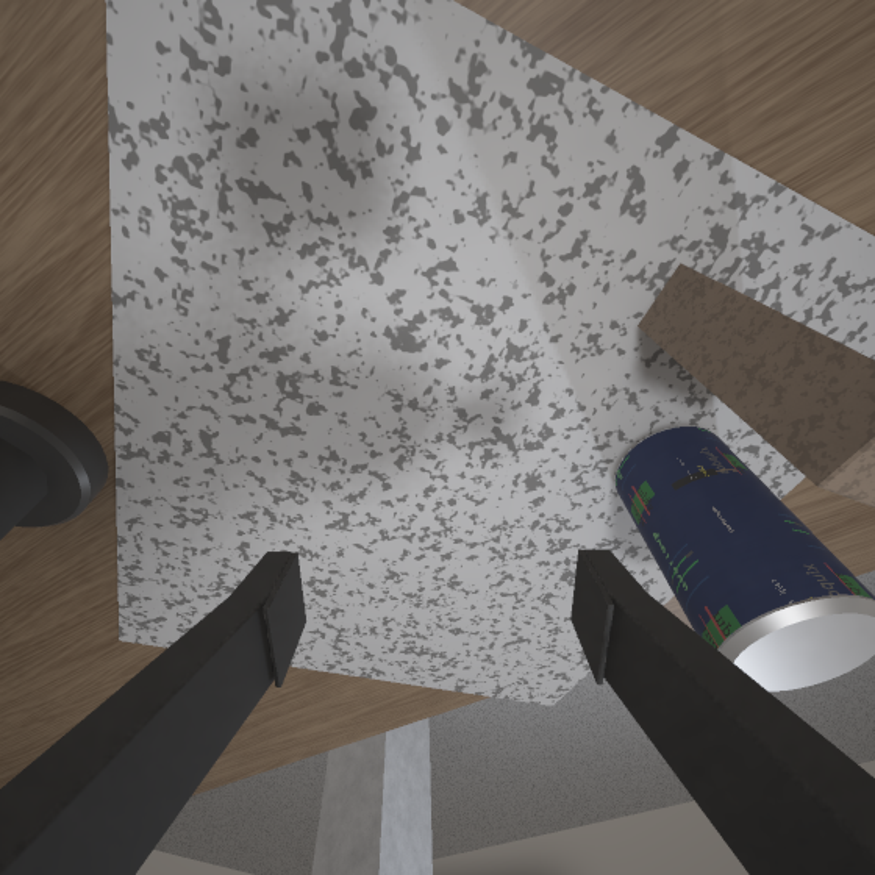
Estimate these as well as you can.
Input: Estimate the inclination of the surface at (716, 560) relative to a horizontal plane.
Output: ~90 degrees.
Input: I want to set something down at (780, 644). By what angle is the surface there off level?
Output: ~0 degrees.
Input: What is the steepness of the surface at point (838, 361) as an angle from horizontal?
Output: ~90 degrees.
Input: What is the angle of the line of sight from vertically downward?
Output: ~35 degrees.
